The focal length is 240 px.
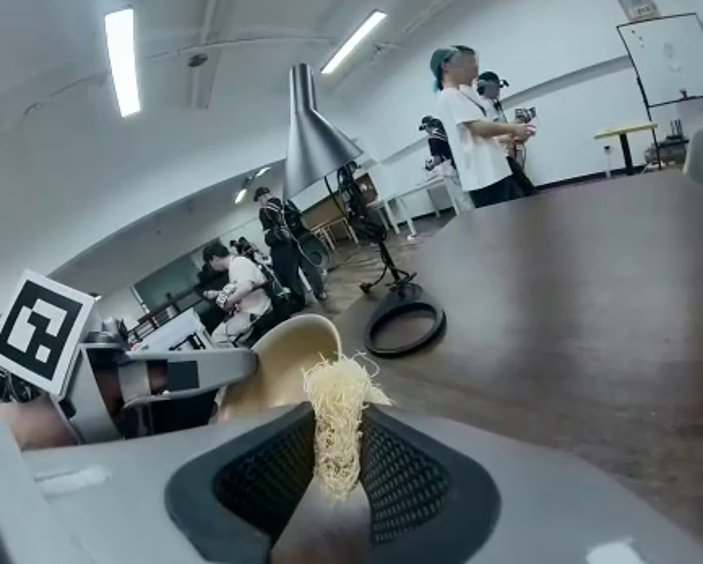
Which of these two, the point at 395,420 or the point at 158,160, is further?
the point at 158,160

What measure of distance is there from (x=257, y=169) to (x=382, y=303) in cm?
384.2

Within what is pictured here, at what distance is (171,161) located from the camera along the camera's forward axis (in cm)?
277.0

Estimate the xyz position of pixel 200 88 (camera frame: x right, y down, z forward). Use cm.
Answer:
(-199.4, -259.7, 245.5)

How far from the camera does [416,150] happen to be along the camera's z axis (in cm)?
378.9

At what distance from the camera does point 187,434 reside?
0.06m

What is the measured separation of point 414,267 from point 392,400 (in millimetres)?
422

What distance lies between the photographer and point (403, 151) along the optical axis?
12.988 feet

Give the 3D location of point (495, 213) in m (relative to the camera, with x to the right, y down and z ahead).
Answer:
(0.463, -0.219, 0.712)

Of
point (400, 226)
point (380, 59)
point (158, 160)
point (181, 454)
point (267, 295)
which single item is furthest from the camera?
point (400, 226)

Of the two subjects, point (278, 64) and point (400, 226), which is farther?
point (400, 226)

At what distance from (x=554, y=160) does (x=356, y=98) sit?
11.248ft

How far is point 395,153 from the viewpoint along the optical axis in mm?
4079

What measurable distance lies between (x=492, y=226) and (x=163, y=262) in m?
4.98

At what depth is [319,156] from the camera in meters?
0.31

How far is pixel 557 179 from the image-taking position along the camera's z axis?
257.3cm

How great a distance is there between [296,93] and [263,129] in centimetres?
398.5

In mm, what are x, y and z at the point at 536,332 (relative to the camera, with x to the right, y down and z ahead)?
(224, 60, 254)

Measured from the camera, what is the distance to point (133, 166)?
2483 millimetres

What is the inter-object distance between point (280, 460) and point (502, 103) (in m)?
4.02

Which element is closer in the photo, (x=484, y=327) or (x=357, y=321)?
(x=484, y=327)

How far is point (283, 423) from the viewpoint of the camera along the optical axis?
0.276 feet

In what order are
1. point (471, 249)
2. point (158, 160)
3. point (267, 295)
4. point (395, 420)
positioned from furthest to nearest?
1. point (158, 160)
2. point (267, 295)
3. point (471, 249)
4. point (395, 420)
